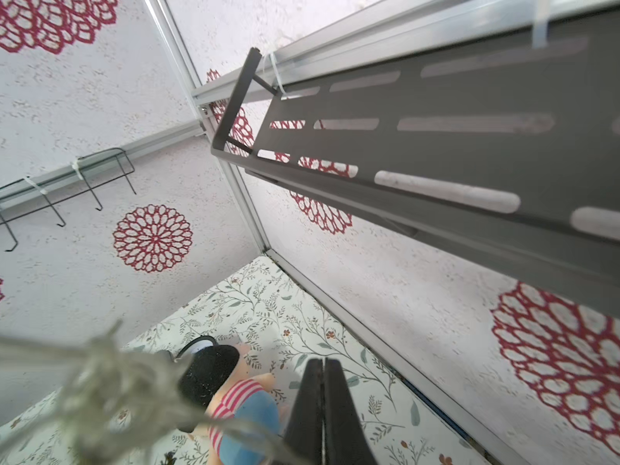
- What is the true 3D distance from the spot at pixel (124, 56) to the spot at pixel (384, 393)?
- 78.5 centimeters
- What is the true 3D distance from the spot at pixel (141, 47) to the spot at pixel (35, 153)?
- 28.9 centimeters
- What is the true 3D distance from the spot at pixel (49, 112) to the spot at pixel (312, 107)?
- 60.5 centimeters
